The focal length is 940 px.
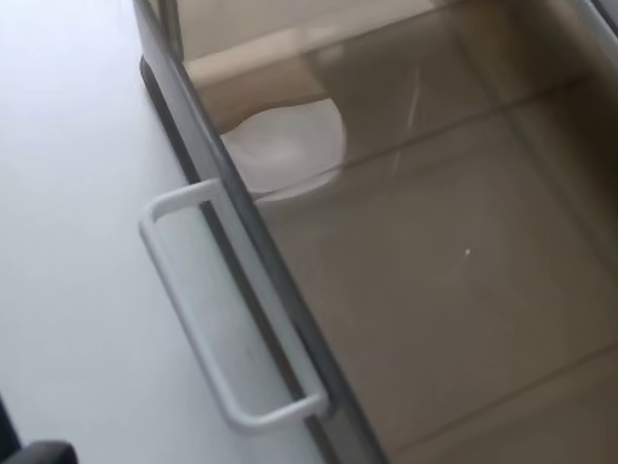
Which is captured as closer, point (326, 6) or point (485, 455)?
point (485, 455)

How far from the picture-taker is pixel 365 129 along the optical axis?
43.9 cm

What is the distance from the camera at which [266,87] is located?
1.454 ft

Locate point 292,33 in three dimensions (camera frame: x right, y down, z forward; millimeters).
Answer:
(-8, -95, 453)

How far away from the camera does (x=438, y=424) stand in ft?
1.263

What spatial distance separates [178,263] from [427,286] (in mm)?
108

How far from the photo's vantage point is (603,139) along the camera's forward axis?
44.4 centimetres

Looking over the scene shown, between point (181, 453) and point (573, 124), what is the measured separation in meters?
0.236

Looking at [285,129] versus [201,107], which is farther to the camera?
[285,129]

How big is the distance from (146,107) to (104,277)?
0.271 ft

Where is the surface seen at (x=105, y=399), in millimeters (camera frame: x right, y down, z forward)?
(-81, 67, 386)

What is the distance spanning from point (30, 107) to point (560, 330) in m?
0.254

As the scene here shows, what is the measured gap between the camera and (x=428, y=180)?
43.1 cm

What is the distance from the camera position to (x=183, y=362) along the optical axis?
0.393 metres

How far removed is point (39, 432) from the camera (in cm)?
38.0

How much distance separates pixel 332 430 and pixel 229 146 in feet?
0.485

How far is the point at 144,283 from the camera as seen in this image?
0.405 meters

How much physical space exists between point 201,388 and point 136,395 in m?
0.026

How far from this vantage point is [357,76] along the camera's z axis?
449mm

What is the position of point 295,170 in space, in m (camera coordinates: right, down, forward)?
(-0.006, -0.028, 0.428)
